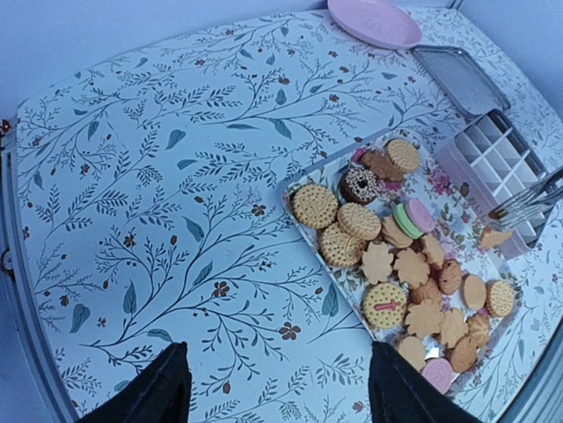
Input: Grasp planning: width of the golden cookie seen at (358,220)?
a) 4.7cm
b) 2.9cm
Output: a
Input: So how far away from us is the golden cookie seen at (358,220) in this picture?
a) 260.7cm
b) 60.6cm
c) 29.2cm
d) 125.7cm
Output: c
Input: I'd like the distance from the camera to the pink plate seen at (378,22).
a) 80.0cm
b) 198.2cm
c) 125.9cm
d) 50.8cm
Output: d
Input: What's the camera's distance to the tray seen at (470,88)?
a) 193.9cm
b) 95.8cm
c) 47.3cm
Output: c
